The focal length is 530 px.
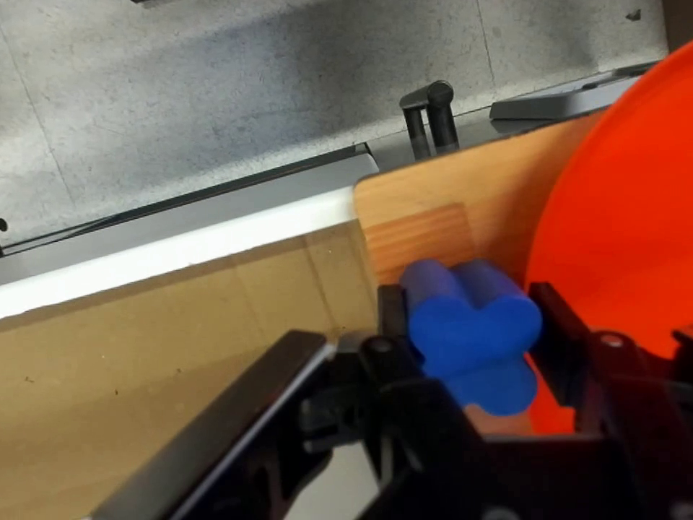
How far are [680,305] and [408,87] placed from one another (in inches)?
24.89

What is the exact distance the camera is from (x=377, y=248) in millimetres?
190

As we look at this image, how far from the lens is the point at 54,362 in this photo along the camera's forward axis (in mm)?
312

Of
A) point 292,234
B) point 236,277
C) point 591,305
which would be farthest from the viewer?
point 236,277

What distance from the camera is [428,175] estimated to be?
0.184m

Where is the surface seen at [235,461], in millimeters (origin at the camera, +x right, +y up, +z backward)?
(-18, -33, -89)

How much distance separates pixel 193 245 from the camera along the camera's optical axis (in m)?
0.224

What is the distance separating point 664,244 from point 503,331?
0.278 ft

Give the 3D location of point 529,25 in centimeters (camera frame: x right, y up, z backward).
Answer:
(25.9, 33.1, -73.3)

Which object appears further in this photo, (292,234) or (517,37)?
(517,37)

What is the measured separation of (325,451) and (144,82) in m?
0.767

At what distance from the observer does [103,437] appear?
0.329m

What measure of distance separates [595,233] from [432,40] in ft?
2.090

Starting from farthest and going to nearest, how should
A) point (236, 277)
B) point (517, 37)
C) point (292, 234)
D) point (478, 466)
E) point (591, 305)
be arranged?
point (517, 37) > point (236, 277) > point (292, 234) > point (591, 305) > point (478, 466)

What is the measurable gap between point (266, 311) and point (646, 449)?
0.788 ft

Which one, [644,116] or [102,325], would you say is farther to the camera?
[102,325]

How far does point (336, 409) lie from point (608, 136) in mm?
132

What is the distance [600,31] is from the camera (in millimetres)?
732

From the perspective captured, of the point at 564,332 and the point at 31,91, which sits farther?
the point at 31,91

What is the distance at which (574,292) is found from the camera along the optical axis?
0.189m

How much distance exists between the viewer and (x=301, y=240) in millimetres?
288

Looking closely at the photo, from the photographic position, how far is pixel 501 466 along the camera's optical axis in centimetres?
8.1

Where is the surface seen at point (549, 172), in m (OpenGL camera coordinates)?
(0.072, 0.031, -0.184)
